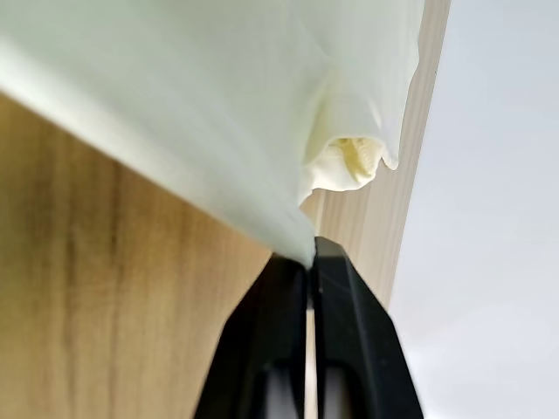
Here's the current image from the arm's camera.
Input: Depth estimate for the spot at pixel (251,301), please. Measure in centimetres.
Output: 7 centimetres
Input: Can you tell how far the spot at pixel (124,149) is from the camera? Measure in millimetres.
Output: 86 millimetres
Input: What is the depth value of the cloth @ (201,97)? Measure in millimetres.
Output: 102 millimetres
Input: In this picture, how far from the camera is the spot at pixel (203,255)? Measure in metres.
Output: 0.10 metres
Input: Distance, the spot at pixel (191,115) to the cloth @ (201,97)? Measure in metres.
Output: 0.01 metres
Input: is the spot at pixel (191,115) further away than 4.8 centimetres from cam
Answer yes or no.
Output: Yes
